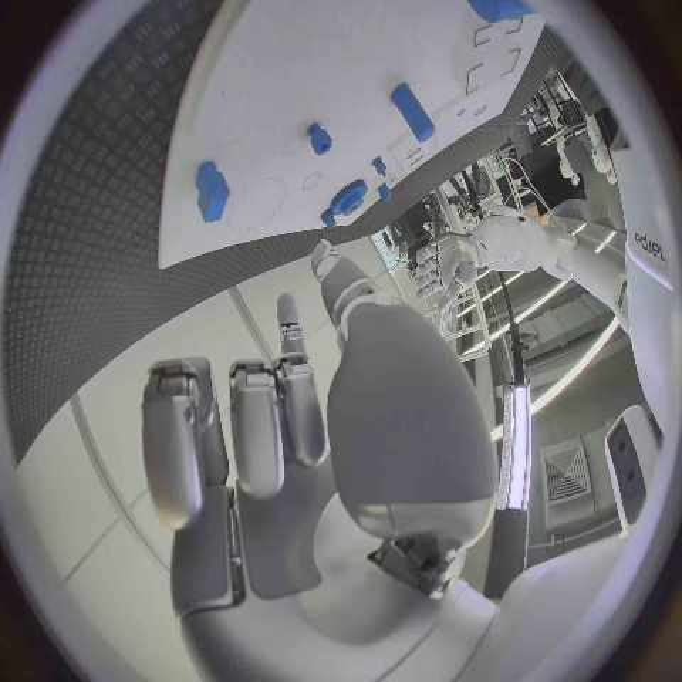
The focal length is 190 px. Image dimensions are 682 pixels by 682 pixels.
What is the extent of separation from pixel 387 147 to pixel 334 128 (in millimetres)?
108

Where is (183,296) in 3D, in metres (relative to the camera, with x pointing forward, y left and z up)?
(0.207, 0.201, 0.048)

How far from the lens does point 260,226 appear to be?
20.2 centimetres

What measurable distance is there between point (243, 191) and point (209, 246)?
0.217ft

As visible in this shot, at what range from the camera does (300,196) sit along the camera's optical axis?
199 mm

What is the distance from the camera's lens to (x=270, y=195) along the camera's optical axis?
161 millimetres

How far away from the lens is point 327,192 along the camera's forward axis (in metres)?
0.225

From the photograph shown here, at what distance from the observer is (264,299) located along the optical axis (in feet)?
3.394

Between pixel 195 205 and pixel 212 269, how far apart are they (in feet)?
0.385

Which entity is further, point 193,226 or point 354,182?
point 354,182

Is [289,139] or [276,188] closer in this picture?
[289,139]

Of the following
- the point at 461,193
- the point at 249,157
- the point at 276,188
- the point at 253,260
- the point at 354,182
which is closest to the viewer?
the point at 249,157

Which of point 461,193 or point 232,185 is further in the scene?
point 461,193

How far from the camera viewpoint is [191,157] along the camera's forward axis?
0.238ft

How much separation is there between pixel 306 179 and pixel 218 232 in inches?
3.94

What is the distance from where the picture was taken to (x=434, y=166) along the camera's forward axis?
1.129 ft

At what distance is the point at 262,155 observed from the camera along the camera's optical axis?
110mm

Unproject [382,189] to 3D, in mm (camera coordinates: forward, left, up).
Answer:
(301, -89, 221)

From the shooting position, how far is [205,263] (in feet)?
0.617

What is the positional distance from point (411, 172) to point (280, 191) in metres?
0.293

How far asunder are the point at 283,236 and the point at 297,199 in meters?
0.087

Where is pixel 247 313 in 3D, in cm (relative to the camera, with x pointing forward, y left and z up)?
(98.2, 47.1, 12.2)

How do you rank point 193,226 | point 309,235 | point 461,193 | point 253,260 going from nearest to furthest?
point 193,226, point 253,260, point 309,235, point 461,193
